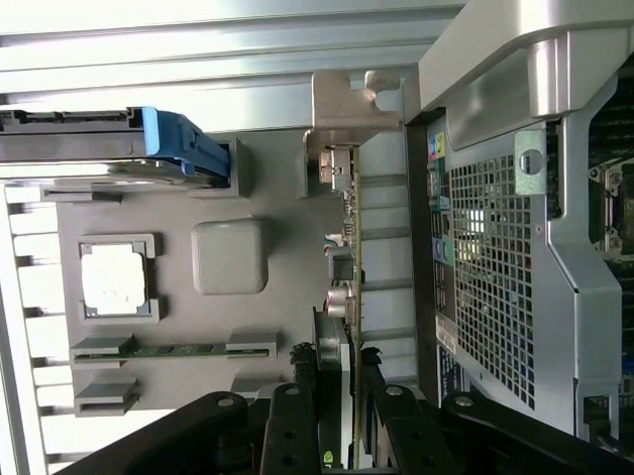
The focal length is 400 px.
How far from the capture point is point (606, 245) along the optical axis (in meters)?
0.29

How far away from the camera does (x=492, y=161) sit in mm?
191

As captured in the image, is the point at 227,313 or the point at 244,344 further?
the point at 227,313

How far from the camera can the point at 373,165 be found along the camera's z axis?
299 millimetres

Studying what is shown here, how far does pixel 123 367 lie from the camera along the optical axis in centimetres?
30.1

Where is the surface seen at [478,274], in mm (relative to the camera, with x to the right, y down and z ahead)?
(88, 20, 217)

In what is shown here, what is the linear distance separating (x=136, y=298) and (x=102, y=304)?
0.03 metres

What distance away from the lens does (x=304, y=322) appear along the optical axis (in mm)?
304

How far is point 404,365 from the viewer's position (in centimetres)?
31.2

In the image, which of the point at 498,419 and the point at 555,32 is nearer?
the point at 498,419

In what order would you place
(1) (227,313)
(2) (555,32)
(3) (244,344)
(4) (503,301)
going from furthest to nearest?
(1) (227,313), (3) (244,344), (4) (503,301), (2) (555,32)

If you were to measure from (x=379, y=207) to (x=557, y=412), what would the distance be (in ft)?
0.60

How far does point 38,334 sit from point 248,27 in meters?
0.28

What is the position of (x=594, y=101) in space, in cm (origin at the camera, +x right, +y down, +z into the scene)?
(10.3, -5.1, 14.7)

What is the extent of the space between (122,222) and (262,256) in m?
0.18

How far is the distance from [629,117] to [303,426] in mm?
324

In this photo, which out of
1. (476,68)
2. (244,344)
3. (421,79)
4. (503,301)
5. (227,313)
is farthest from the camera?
(227,313)

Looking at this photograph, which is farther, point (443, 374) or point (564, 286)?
point (443, 374)

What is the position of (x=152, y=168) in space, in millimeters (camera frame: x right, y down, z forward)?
(-64, -27, 156)

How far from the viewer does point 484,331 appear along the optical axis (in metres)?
0.21

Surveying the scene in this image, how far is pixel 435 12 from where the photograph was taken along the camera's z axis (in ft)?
0.95

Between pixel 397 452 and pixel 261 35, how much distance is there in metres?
0.29

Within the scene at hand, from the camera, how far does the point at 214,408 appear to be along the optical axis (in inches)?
3.67
